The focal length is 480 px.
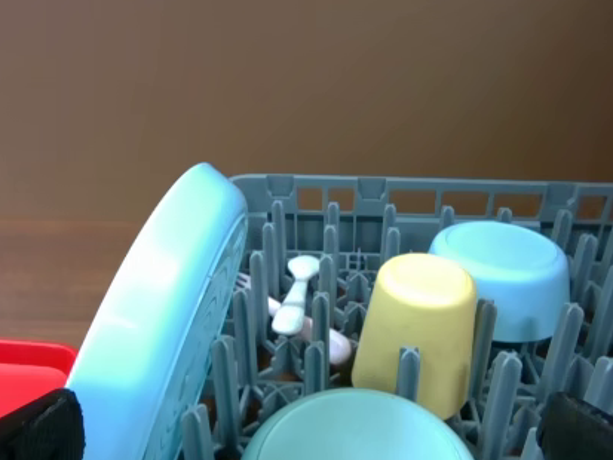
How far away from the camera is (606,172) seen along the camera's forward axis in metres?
0.582

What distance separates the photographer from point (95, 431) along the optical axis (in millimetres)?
119

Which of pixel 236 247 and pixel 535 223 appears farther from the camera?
pixel 535 223

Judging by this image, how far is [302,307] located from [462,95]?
33.8 cm

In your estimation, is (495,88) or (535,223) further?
(495,88)

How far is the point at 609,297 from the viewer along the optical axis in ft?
1.156

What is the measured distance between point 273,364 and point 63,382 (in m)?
0.163

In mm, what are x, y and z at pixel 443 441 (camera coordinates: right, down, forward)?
(56, 87, 195)

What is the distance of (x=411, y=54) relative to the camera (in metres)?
0.543

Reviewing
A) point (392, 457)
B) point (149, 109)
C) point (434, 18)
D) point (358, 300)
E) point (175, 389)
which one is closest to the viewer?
point (175, 389)

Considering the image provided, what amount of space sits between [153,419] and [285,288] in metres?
0.315

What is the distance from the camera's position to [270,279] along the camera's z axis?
426 millimetres

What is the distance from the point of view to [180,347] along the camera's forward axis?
136mm

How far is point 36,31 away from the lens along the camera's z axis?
55.8cm

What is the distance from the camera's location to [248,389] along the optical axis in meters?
0.332

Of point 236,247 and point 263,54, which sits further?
point 263,54

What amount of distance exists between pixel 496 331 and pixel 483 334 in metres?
0.034

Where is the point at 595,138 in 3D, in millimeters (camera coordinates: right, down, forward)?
(344, -108, 567)

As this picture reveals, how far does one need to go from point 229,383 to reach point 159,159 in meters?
0.406

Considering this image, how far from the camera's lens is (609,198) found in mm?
474

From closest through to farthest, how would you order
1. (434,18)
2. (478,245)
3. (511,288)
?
(511,288) → (478,245) → (434,18)

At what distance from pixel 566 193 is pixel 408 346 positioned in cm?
31.8

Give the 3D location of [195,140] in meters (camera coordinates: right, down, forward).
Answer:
(-0.137, -0.110, 0.597)
